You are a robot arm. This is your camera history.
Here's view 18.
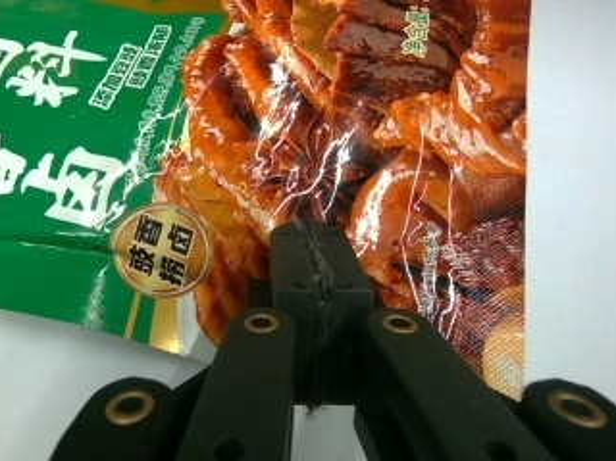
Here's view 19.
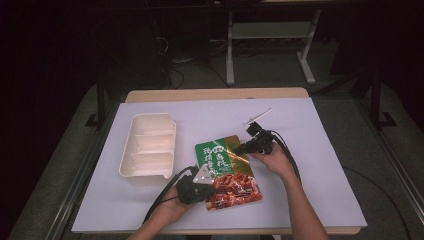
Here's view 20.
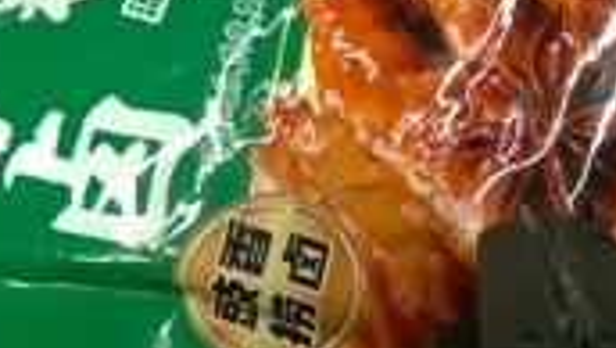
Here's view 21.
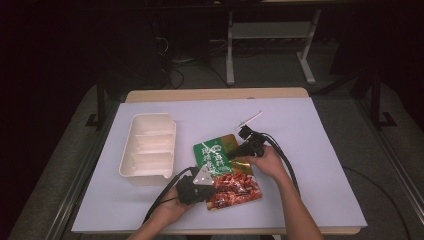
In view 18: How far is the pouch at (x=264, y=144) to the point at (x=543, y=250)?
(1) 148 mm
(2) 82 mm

2

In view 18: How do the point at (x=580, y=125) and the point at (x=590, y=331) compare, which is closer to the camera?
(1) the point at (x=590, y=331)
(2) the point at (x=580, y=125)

1

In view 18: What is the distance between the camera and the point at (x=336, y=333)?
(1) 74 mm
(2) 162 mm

1

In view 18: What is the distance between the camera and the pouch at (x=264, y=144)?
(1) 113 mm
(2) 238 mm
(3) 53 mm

1

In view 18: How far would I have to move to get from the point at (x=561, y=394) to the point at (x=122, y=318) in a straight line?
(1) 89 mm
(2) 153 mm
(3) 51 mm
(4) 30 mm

1

